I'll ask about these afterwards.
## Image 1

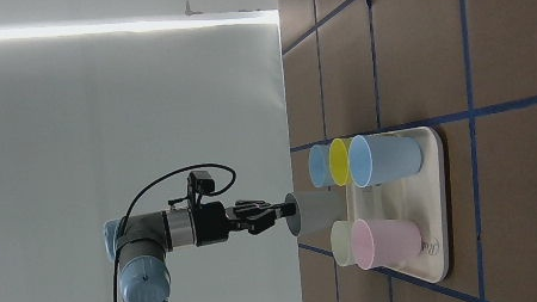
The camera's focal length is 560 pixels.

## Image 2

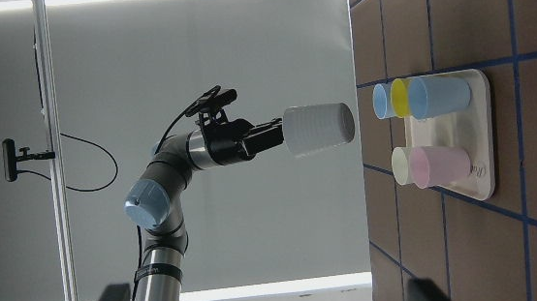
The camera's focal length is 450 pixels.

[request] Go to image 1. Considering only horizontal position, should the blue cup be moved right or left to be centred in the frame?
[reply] Left.
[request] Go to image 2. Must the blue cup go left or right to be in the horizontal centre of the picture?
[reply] Left.
